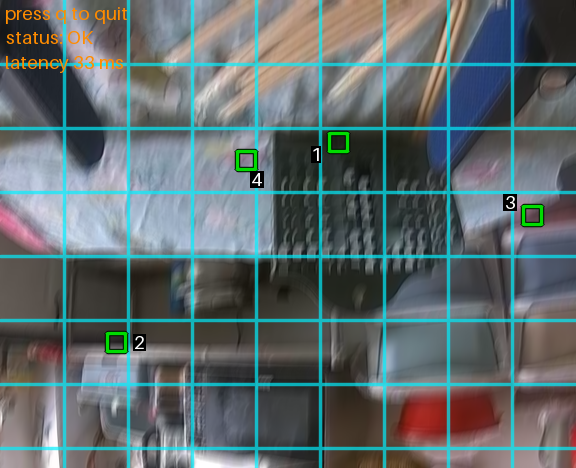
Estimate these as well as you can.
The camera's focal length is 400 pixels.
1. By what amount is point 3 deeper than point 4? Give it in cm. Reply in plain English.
Taking point 4 as the reference, point 3 is farther away by 40.9 cm.
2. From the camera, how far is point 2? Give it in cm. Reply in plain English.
Along the camera's viewing axis, point 2 is 165.5 cm out.
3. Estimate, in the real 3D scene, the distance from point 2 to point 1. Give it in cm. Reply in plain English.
The 3D distance between point 2 and point 1 comes to 164.1 cm.
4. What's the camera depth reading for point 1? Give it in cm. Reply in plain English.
The camera is separated from point 1 by 35.5 cm.
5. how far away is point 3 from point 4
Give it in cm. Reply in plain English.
A string stretched from point 4 to point 3 would measure 73.6 cm.
